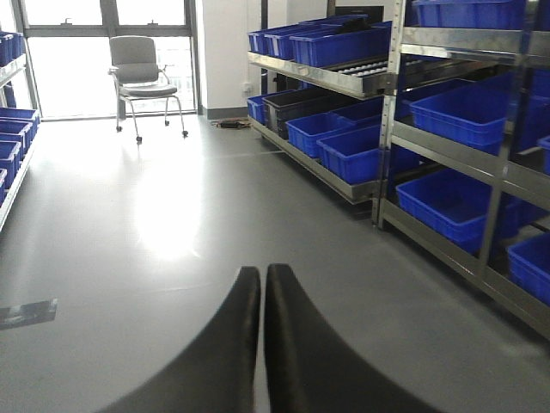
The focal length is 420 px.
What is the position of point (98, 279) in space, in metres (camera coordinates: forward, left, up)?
(1.840, 0.719, -0.397)

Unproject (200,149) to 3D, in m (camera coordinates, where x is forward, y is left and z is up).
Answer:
(3.582, 0.547, 0.318)

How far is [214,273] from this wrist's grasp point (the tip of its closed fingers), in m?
1.789

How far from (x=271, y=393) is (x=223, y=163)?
3154 millimetres

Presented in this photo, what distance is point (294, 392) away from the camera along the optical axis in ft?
0.206

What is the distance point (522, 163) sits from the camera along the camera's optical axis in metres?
1.368

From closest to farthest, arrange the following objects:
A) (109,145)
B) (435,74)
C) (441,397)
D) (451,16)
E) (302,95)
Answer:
(441,397) < (451,16) < (435,74) < (302,95) < (109,145)

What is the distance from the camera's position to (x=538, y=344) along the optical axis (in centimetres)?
141.7

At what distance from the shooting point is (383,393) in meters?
0.063

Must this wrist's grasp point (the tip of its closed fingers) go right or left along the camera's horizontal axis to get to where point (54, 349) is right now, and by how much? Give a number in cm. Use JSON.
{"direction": "left", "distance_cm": 71.8}

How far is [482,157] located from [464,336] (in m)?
0.625

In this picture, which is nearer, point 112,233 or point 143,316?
point 143,316

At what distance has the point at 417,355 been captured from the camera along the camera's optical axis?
139.1cm

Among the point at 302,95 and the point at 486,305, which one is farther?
the point at 302,95

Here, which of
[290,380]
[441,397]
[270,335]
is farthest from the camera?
[441,397]

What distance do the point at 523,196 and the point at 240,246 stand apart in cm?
121.0

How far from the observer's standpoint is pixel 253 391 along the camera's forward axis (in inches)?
2.49

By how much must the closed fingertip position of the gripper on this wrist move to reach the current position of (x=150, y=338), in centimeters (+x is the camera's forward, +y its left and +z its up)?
(137.7, 40.2, -50.1)

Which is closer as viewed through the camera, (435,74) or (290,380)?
(290,380)

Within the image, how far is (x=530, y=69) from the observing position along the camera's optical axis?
1298 mm

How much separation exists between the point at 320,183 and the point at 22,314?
1809 mm

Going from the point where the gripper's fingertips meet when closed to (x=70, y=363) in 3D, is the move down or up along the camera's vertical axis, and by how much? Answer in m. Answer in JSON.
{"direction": "down", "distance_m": 0.547}

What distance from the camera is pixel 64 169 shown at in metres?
3.130

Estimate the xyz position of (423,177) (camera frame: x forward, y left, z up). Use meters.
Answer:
(2.019, -0.746, 0.044)

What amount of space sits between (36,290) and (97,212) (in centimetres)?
73.6

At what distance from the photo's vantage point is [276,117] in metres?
3.060

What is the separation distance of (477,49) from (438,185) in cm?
76.6
